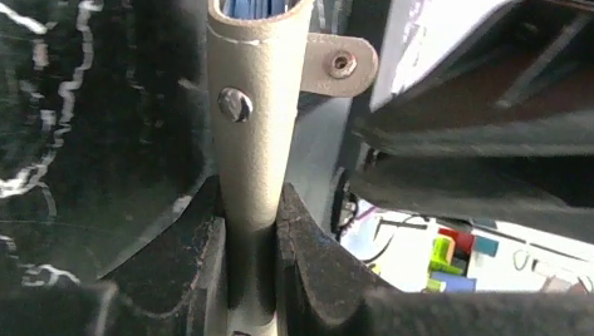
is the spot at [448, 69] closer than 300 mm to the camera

yes

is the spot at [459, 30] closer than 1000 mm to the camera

yes

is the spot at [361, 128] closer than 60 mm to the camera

no

